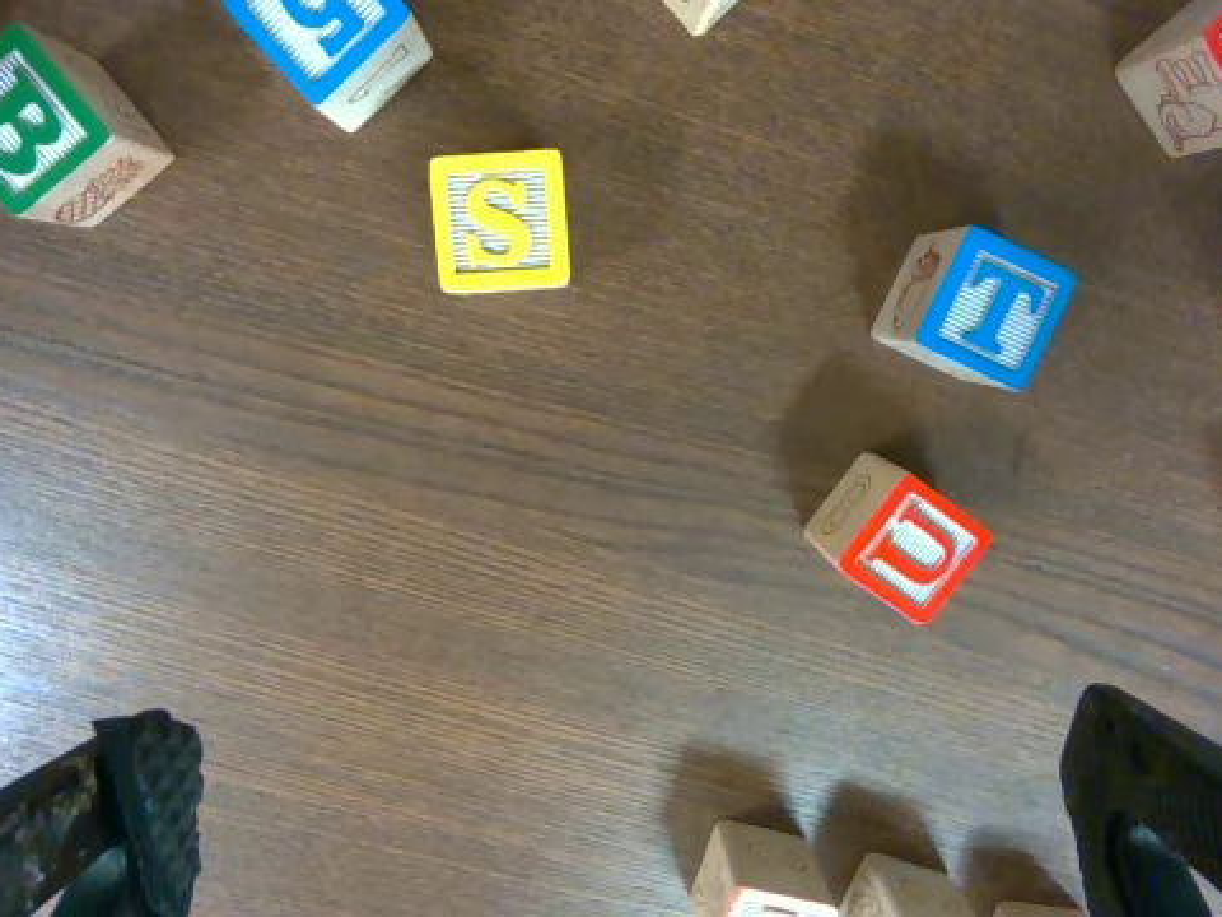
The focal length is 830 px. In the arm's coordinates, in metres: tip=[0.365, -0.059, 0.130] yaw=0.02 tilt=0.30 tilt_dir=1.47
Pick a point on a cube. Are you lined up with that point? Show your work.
Cube: at (976, 304)
Spot straight below the gripper: (585, 503)
Error right in the picture ≈ 0.092 m
Error up in the picture ≈ 0.055 m
Picture right, in the arm's axes = (cos(yaw), sin(yaw)) = (cos(0.02), sin(0.02)) = (1.000, 0.020)
Picture up, in the arm's axes = (-sin(yaw), cos(yaw)) = (-0.020, 1.000)
Move = error right · picture right + error up · picture up = 0.092 · (1.000, 0.020) + 0.055 · (-0.020, 1.000) = (0.091, 0.057) m
Target = tip + move = (0.365, -0.059) + (0.091, 0.057) = (0.456, -0.002) m
Distance to move = √(0.091² + 0.057²) = 0.107 m
Lined up (within 0.02 m)? 0.107 ≥ 0.02, so no
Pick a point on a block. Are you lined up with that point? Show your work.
Block: at (31, 113)
Spot straight below the gripper: (585, 503)
Error right in the picture ≈ -0.123 m
Error up in the picture ≈ 0.094 m
Picture right, in the arm's axes = (cos(yaw), sin(yaw)) = (cos(0.02), sin(0.02)) = (1.000, 0.020)
Picture up, in the arm's axes = (-sin(yaw), cos(yaw)) = (-0.020, 1.000)
Move = error right · picture right + error up · picture up = -0.123 · (1.000, 0.020) + 0.094 · (-0.020, 1.000) = (-0.125, 0.092) m
Target = tip + move = (0.365, -0.059) + (-0.125, 0.092) = (0.240, 0.033) m
Distance to move = √((-0.125)² + 0.092²) = 0.155 m
Lined up (within 0.02 m)? 0.155 ≥ 0.02, so no
